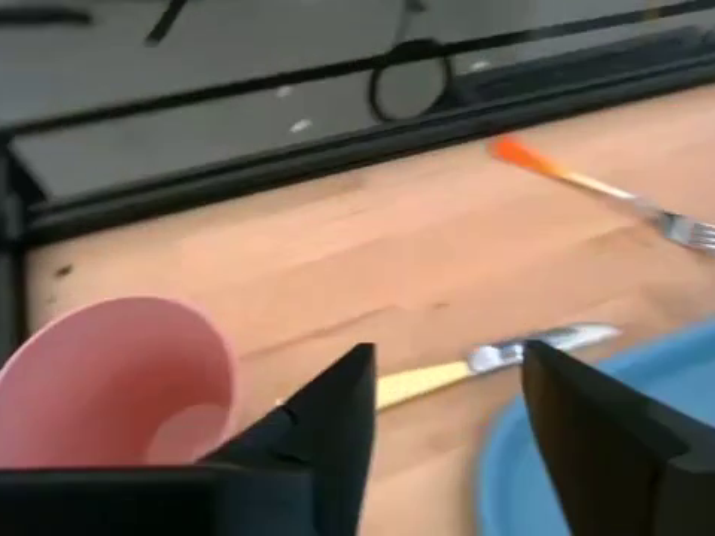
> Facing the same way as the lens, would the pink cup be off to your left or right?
Left
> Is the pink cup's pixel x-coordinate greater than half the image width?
No
